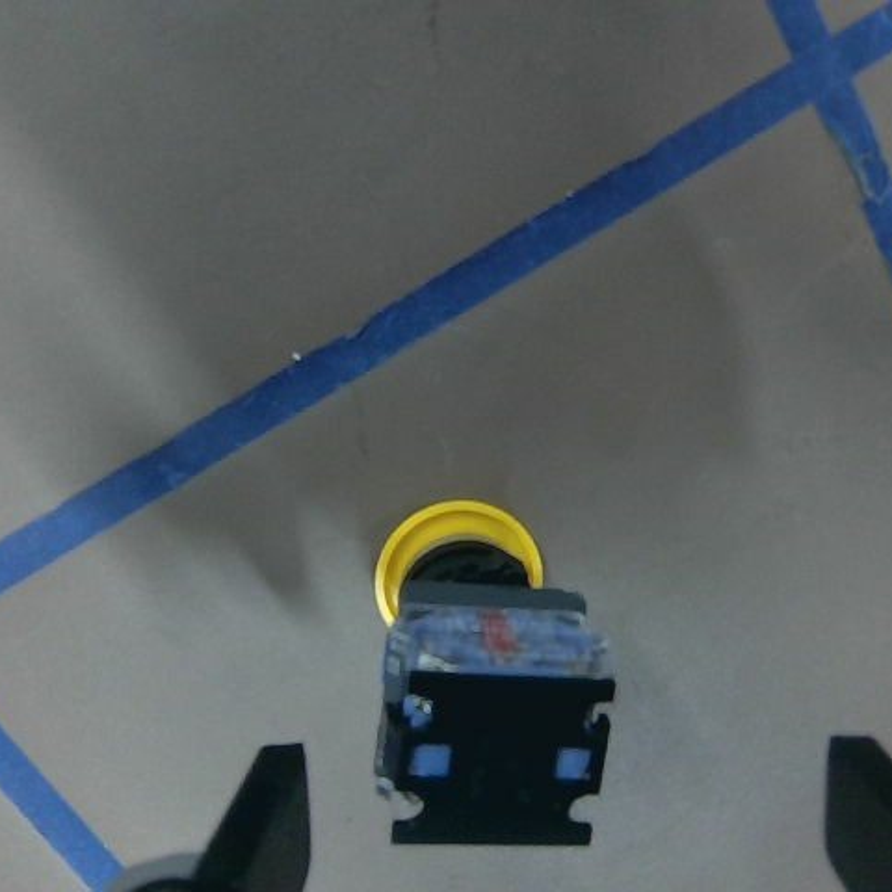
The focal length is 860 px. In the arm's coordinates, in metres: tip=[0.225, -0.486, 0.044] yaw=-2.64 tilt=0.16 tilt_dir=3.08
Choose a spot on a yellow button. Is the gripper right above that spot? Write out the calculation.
Yellow button: pixel (463, 560)
Where the gripper would land: (560, 758)
Offset right in the image: about -0.014 m
Offset up in the image: about 0.031 m
Image right, in the arm's axes = (cos(yaw), sin(yaw)) = (cos(-2.64), sin(-2.64)) = (-0.877, -0.481)
Image up, in the arm's axes = (-sin(yaw), cos(yaw)) = (0.481, -0.877)
Move = offset right * image right + offset up * image up = -0.014 * (-0.877, -0.481) + 0.031 * (0.481, -0.877) = (0.027, -0.020) m
Target = tip + move = (0.225, -0.486) + (0.027, -0.020) = (0.252, -0.506) m
Distance to move = sqrt(0.027^2 + (-0.020)^2) = 0.034 m
Lined up (within 0.02 m)? 0.034 >= 0.02, so no
